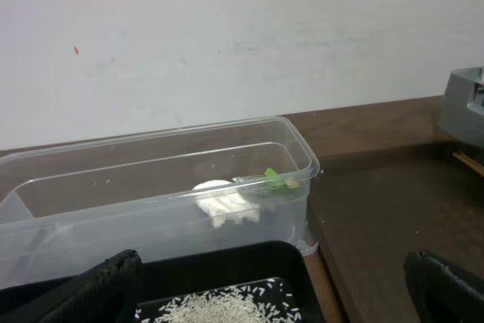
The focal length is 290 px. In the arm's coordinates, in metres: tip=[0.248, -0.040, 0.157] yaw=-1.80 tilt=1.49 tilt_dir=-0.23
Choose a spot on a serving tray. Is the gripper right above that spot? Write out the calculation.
Serving tray: at (405, 206)
Spot straight below the gripper: below the picture
Offset right in the picture ~ 0.159 m
Offset up in the picture ~ 0.215 m
Picture right, in the arm's axes = (cos(yaw), sin(yaw)) = (cos(-1.80), sin(-1.80)) = (-0.227, -0.974)
Picture up, in the arm's axes = (-sin(yaw), cos(yaw)) = (0.974, -0.227)
Move = offset right * picture right + offset up * picture up = 0.159 * (-0.227, -0.974) + 0.215 * (0.974, -0.227) = (0.173, -0.204) m
Goal = tip + move = (0.248, -0.040) + (0.173, -0.204) = (0.421, -0.244) m
Distance to move = sqrt(0.173**2 + (-0.204)**2) = 0.267 m
Lined up (within 0.02 m)? 0.267 >= 0.02, so no
